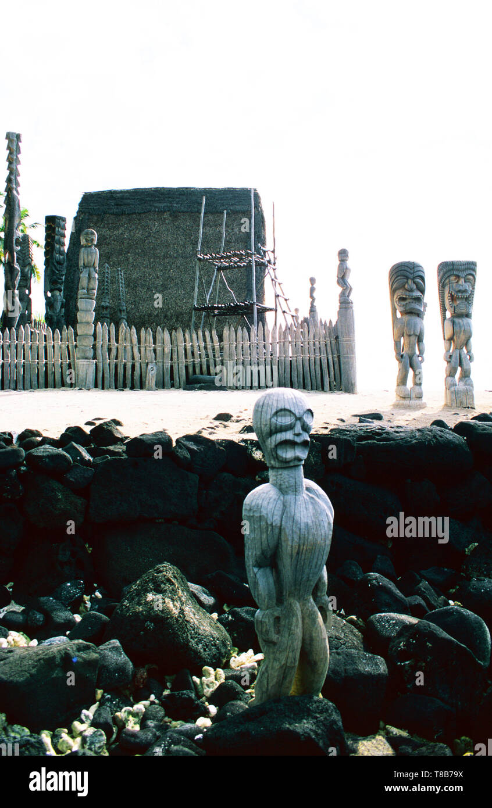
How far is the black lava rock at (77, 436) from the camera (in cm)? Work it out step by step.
Edges: (60, 437), (91, 439)
True size ≈ 29.6 cm
Size in pixels = √((91 − 60)² + (439 − 437)²) = 31 px
Focal length ≈ 620 px
Distance from the camera = focal length × true size / size in pixels = 620 × 29.6 / 31 = 592.0 cm
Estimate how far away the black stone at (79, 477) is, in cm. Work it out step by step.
Edges: (87, 466), (71, 489)
True size ≈ 24.8 cm
Size in pixels = √((87 − 71)² + (489 − 466)²) = 28 px
Distance from the camera = focal length × true size / size in pixels = 620 × 24.8 / 28 = 549.1 cm
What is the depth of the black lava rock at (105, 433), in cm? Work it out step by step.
Edges: (90, 438), (120, 430)
True size ≈ 29.3 cm
Size in pixels = √((120 − 90)² + (438 − 430)²) = 31 px
Distance from the camera = focal length × true size / size in pixels = 620 × 29.3 / 31 = 586.0 cm
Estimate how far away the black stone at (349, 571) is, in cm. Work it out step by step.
Edges: (342, 564), (358, 580)
True size ≈ 19.7 cm
Size in pixels = √((358 − 342)² + (580 − 564)²) = 23 px
Distance from the camera = focal length × true size / size in pixels = 620 × 19.7 / 23 = 531.0 cm
